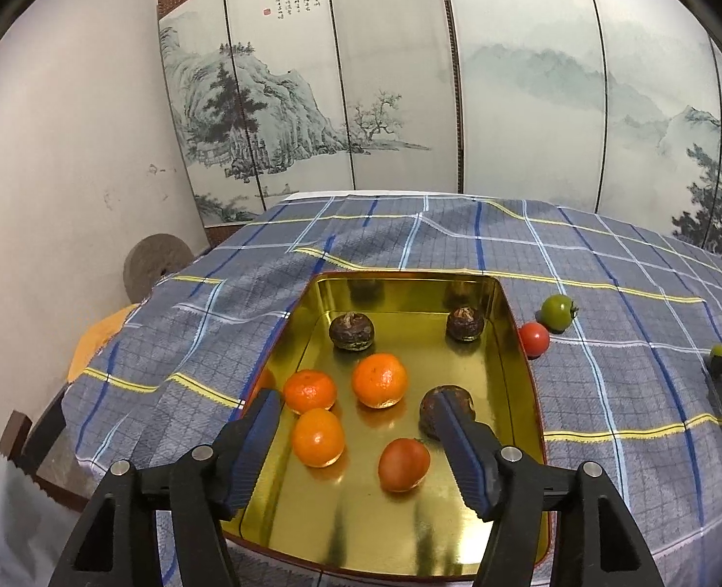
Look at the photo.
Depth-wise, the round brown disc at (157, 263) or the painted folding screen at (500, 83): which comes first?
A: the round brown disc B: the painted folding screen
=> B
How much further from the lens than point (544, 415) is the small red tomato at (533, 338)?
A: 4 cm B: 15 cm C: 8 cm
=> A
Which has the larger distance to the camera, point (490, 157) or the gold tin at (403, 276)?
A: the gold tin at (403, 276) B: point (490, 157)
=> B
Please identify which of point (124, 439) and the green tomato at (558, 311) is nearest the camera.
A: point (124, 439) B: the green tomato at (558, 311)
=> A
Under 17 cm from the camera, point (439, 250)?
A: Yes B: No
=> B
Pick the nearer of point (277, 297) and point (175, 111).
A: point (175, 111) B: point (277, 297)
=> B
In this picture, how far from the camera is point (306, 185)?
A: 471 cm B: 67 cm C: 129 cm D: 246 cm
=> C
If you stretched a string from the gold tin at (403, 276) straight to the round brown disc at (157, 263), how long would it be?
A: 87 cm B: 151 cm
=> B
